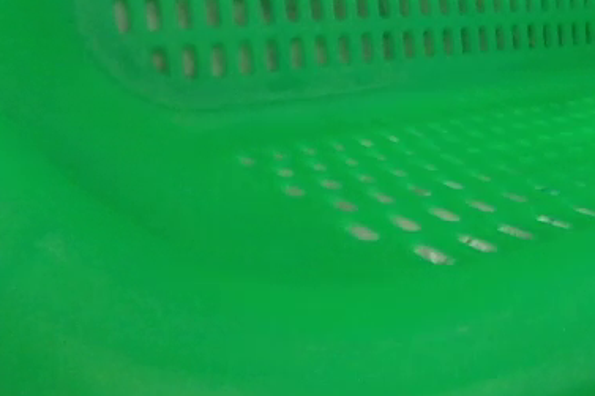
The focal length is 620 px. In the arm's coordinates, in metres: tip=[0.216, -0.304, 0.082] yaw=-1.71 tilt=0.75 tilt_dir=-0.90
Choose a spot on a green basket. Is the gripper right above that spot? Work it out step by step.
Green basket: at (330, 134)
Going straight down, the gripper lands at: (387, 372)
Gap right in the picture ≈ 0.017 m (as if seen from straight overhead; perspective puts the point's pixel left of the landing spot)
Gap up in the picture ≈ 0.040 m
Picture right, in the arm's axes = (cos(yaw), sin(yaw)) = (cos(-1.71), sin(-1.71)) = (-0.139, -0.990)
Picture up, in the arm's axes = (-sin(yaw), cos(yaw)) = (0.990, -0.139)
Move = gap right * picture right + gap up * picture up = 0.017 * (-0.139, -0.990) + 0.040 * (0.990, -0.139) = (0.037, -0.022) m
Goal = tip + move = (0.216, -0.304) + (0.037, -0.022) = (0.253, -0.326) m
Length of the move = sqrt(0.037^2 + (-0.022)^2) = 0.043 m
Lined up (within 0.02 m)? 0.043 >= 0.02, so no
